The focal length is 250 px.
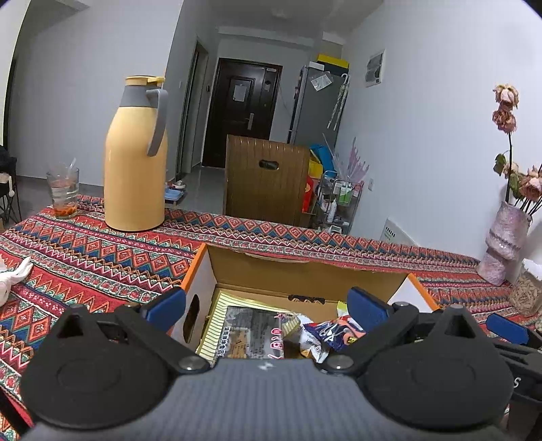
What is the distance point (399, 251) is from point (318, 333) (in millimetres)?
470

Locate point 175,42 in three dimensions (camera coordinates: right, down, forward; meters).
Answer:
(-0.978, -1.969, 2.050)

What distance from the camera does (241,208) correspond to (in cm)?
112.5

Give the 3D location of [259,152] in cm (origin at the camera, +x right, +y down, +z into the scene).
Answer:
(-3.2, -32.9, 109.9)

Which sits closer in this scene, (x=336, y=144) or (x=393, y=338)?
(x=393, y=338)

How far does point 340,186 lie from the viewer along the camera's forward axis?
1948 mm

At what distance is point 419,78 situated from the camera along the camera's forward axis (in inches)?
46.52

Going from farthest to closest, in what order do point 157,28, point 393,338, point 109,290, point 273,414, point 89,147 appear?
point 89,147 → point 157,28 → point 109,290 → point 393,338 → point 273,414

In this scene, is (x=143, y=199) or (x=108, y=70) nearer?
(x=143, y=199)

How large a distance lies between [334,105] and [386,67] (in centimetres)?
110.5

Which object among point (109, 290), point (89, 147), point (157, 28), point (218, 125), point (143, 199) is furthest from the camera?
point (218, 125)

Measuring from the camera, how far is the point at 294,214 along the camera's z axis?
47.88 inches

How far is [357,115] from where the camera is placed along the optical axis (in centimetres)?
225.0

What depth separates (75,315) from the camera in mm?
72

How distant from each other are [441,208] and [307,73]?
233.6 cm

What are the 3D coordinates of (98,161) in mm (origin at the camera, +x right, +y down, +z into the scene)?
(-1982, -757, 2422)

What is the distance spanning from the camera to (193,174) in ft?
13.030

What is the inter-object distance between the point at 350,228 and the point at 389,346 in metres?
2.190

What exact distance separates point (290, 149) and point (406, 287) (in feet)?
3.005

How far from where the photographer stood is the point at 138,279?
34.1cm

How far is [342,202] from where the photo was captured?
1.925 meters

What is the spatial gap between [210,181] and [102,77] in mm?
2227

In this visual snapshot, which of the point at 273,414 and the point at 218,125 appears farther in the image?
the point at 218,125
